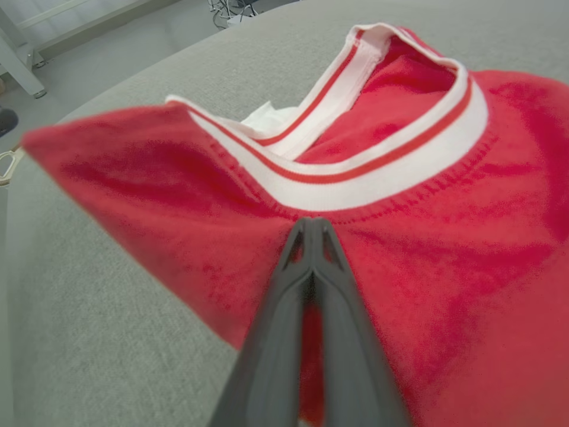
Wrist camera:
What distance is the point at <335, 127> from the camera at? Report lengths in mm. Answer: That's 181 mm.
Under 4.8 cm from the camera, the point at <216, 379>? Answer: no
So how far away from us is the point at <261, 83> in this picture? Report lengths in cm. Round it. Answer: Roughly 24 cm from the viewpoint.
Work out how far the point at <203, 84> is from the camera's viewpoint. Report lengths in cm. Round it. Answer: 25 cm from the camera.
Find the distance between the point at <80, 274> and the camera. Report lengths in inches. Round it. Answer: Somewhere near 6 in.
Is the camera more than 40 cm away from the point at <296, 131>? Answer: no
